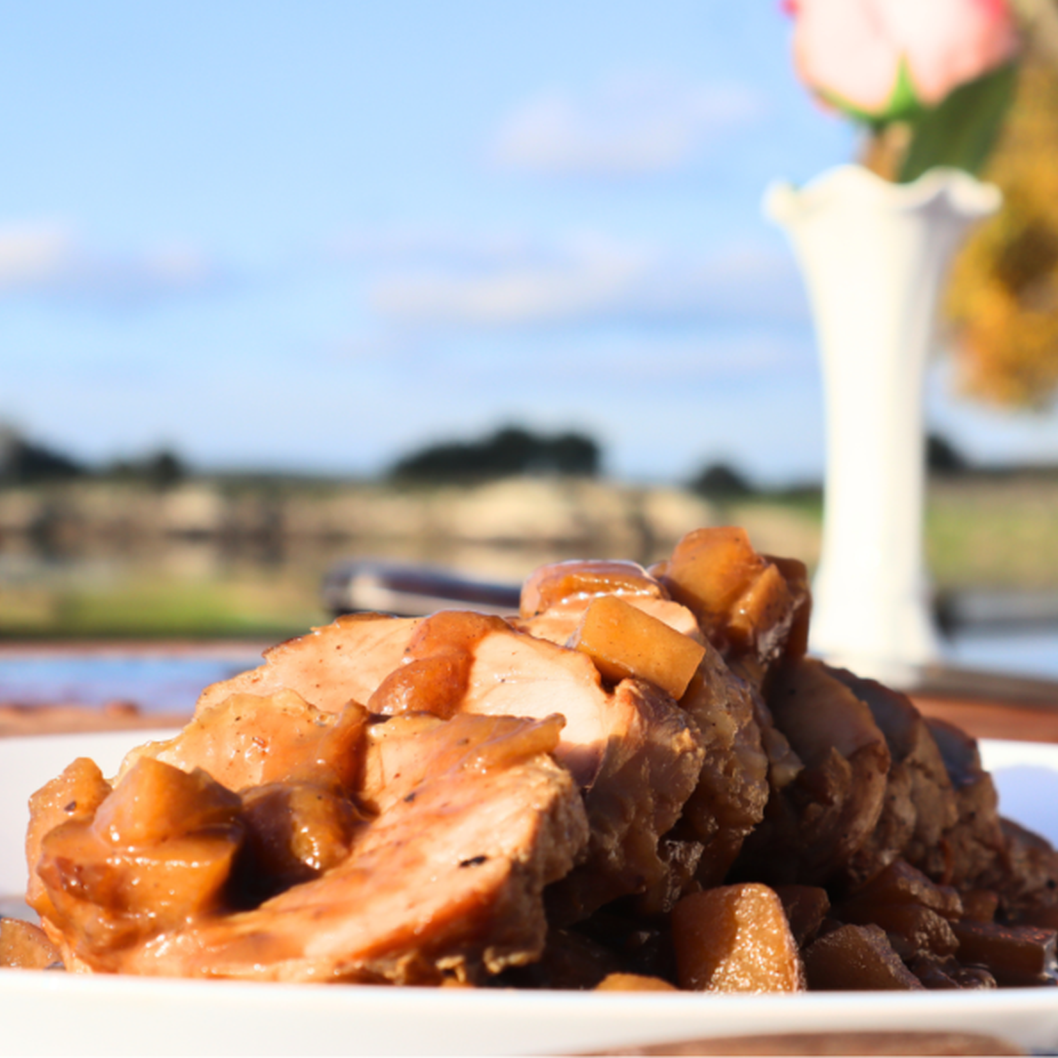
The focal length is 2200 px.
(1) What margin of depth does the white ceramic vase at <875, 397> have over the cooked apple chunk at <637, 646> in mm? Tell me briefly.
Solution: It's 396 millimetres deeper.
(2) Estimate the distance that separates the white ceramic vase at <875, 397> and the slice of pork at <395, 868>. (Unit: mm) Tell me briefly.
Solution: Roughly 459 millimetres in a straight line.
(3) The slice of pork at <395, 868> is how far from the camera in mm? Tell me briefly.
Solution: Its depth is about 330 millimetres.
(4) How far back is the point at <888, 623> relative to the point at <150, 865>, as seen by the camera in mm? Tell me briefly.
Solution: Roughly 427 millimetres farther from the camera.
(5) how far is the point at <150, 865> from the cooked apple chunk at <637, 646> in real life
(Unit: mm) Tell me briefly.
Solution: About 88 millimetres apart.
(6) I want to know how far the point at <893, 226> is from the camera. (Unit: mm) Tell me briefly.
Solution: It's 760 millimetres away.
(7) Say the depth of the point at <941, 56>. (Unit: mm) Tell me briefly.
Solution: 758 millimetres or so.
